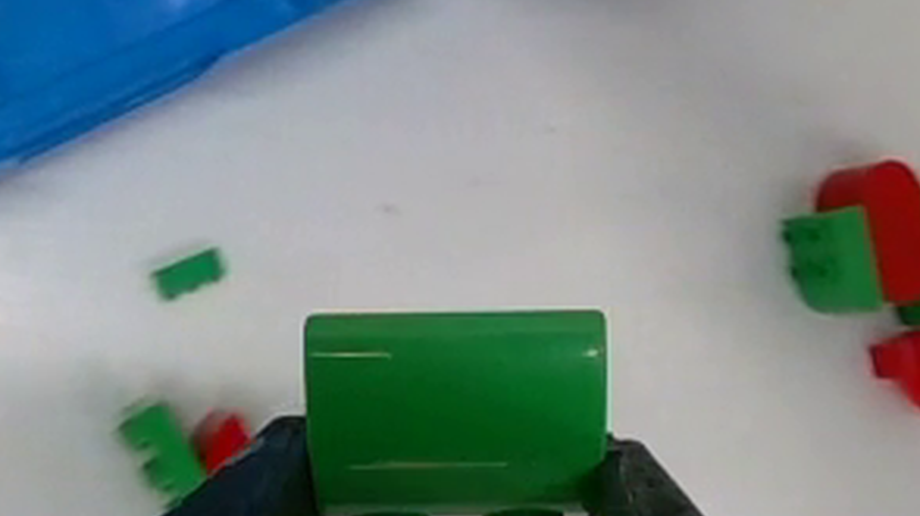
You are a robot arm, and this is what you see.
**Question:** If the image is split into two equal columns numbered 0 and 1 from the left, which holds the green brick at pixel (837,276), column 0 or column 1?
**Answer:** column 1

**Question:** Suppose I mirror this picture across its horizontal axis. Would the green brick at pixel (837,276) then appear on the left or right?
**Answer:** right

